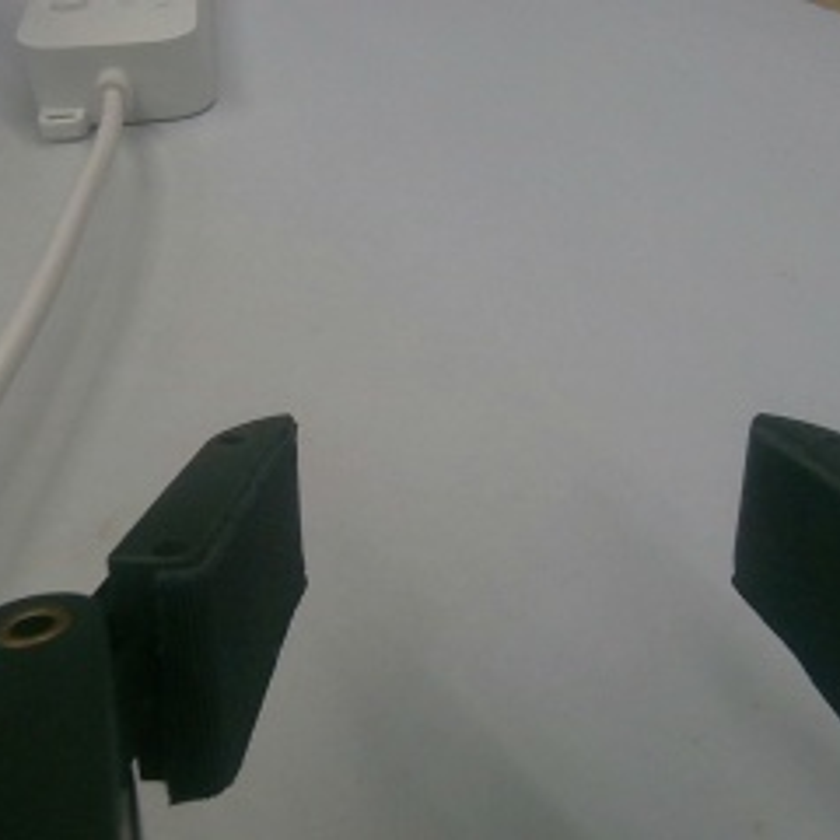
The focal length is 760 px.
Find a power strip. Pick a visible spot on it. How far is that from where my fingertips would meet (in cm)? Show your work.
Where the fingertips would meet: at (496, 463), depth: about 11.2 cm
Power strip: at (131, 43), depth: about 28.1 cm
Forward = object depth - fingertip depth = 28.1 - 11.2 = 16.9 cm
Right of the fingertips: about -12.2 cm
Down from the fingertips: about -14.6 cm
Distance = sqrt(forward^2 + right^2 + down^2) = sqrt(16.9^2 + (-12.2)^2 + (-14.6)^2) = 25.4 cm
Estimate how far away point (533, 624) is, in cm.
15.5
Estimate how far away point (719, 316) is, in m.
0.225
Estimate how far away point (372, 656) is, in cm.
14.9
